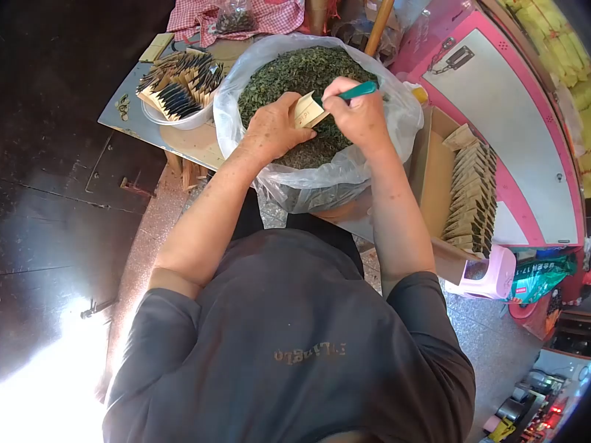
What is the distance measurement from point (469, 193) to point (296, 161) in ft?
1.519

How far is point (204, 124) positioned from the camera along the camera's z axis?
0.407m

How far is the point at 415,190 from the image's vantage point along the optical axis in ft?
1.429

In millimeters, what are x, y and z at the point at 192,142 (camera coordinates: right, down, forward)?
(-208, -160, 405)

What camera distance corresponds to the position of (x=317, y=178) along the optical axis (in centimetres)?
32.2

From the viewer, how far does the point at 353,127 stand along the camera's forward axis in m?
0.251

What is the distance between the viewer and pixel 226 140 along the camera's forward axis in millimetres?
331

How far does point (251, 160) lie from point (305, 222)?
0.308 metres

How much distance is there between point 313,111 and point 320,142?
0.100 meters

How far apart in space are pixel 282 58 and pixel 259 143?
0.717 feet

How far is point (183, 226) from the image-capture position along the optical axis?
247mm

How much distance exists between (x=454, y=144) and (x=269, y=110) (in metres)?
0.538

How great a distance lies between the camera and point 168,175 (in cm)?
88.7

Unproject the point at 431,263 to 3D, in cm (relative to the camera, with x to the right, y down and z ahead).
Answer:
(19.7, 6.0, 28.0)

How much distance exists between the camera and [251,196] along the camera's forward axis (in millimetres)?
540

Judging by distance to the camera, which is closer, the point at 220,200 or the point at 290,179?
the point at 220,200

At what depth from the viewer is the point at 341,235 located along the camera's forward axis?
535 millimetres

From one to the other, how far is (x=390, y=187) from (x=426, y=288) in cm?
14.4

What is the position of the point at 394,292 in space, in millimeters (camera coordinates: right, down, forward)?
(140, 99, 286)
